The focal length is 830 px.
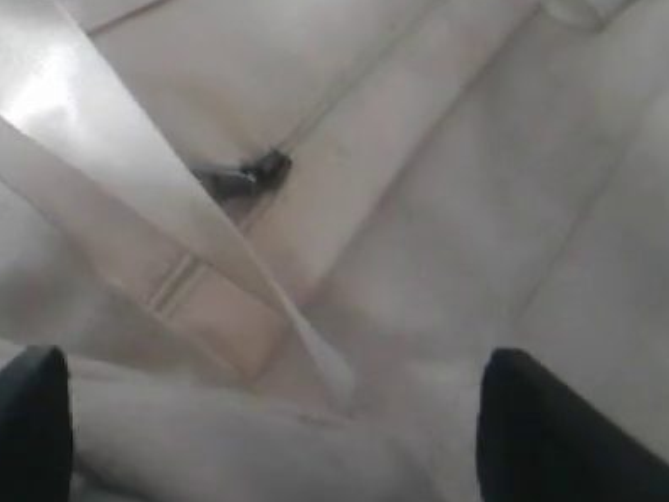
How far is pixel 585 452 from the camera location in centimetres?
9.2

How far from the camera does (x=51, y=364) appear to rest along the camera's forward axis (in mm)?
107

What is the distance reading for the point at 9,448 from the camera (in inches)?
3.61

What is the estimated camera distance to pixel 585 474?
0.294 feet

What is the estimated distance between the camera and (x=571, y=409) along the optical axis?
101 mm

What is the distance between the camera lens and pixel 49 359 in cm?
10.8
